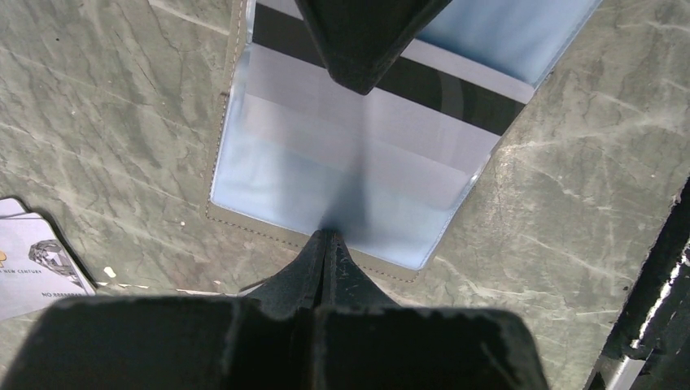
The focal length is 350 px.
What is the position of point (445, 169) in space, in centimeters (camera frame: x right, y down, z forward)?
(3.7, -1.0, 12.9)

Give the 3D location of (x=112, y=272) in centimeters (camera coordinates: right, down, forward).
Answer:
(-12.5, 4.1, 18.7)

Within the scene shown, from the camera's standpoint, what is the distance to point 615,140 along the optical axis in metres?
0.125

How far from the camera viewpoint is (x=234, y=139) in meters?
0.130

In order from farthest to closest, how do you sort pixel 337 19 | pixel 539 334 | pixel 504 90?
pixel 539 334, pixel 504 90, pixel 337 19

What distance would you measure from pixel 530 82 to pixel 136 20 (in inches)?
5.52

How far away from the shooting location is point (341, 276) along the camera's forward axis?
0.304ft

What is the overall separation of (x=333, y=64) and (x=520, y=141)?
77mm

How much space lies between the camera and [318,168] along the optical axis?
13.3 centimetres

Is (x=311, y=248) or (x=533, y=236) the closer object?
(x=311, y=248)

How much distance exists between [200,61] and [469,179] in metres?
0.110

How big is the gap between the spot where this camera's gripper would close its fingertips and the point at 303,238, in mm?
14

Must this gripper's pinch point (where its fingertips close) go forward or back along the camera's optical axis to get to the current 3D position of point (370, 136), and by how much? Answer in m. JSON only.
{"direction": "back", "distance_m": 0.025}

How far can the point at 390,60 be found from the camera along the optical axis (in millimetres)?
94

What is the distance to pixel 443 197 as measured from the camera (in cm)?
13.5

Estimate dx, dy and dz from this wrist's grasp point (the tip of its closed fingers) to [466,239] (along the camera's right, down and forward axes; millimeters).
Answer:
(59, 1, 2)

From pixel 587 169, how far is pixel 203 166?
0.503ft

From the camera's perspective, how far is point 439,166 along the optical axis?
0.129 metres

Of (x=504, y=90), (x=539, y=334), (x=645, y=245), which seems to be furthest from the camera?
(x=539, y=334)

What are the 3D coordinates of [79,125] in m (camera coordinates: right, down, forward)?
(-0.113, -0.031, 0.149)

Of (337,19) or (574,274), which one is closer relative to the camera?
(337,19)

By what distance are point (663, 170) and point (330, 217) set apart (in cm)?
12.6

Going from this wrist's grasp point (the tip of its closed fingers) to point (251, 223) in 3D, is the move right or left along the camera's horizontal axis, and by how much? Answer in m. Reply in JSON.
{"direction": "left", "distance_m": 0.036}

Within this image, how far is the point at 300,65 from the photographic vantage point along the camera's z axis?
4.52 inches

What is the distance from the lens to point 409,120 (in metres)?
0.120

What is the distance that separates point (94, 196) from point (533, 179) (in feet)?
0.637

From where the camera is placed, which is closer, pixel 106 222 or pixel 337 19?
pixel 337 19
